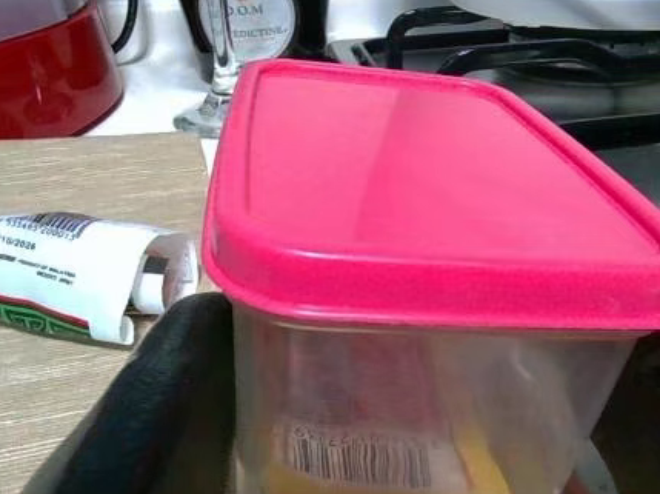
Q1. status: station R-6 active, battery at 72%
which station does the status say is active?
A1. the active station is R-6.

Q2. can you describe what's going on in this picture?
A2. a clear plastic tub with a bright pink lid fills much of the view, with a dark gripper finger beside it. around it are a crumpled printed wrapper on a wood-look surface, the base of a glass, a dark bottle and something red. there's a gas stove with black grates at the upper right.

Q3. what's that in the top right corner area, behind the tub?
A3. it's a gas stove with black metal grates.

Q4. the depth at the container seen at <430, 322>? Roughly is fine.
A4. The depth of the container seen at <430, 322> is 67 millimeters.

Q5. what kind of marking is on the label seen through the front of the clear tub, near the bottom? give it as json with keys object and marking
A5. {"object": "label seen through the clear tub", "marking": "barcode with black vertical stripes"}

